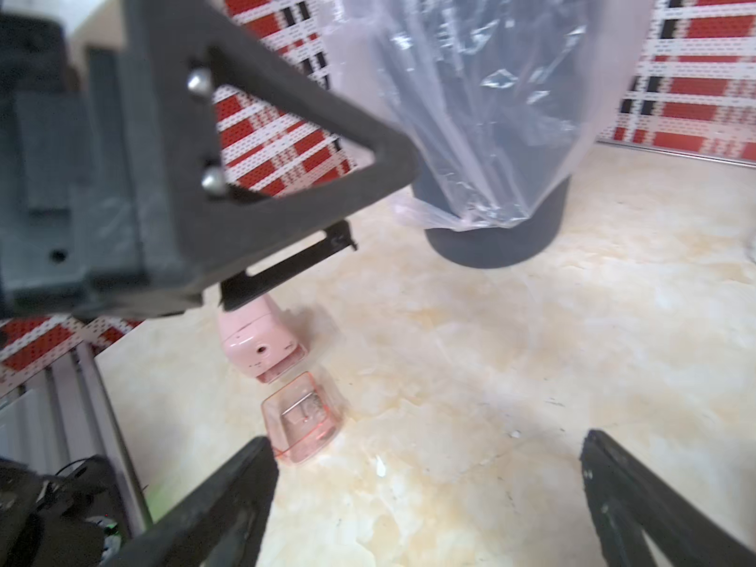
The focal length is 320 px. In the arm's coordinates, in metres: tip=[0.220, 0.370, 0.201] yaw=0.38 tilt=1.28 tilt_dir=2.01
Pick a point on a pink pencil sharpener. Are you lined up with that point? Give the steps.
Pink pencil sharpener: pixel (261, 339)
Going straight down, the gripper lands at: (482, 564)
Offset right in the image ≈ -0.185 m
Offset up in the image ≈ 0.149 m
Image right, in the arm's axes = (cos(yaw), sin(yaw)) = (cos(0.38), sin(0.38)) = (0.929, 0.371)
Image up, in the arm's axes = (-sin(yaw), cos(yaw)) = (-0.371, 0.929)
Move = offset right · image right + offset up · image up = -0.185 · (0.929, 0.371) + 0.149 · (-0.371, 0.929) = (-0.227, 0.070) m
New position = tip + move = (0.220, 0.370) + (-0.227, 0.070) = (-0.007, 0.440) m
Length of the move = √((-0.227)² + 0.070²) = 0.238 m
Lined up (within 0.02 m)? 0.238 ≥ 0.02, so no
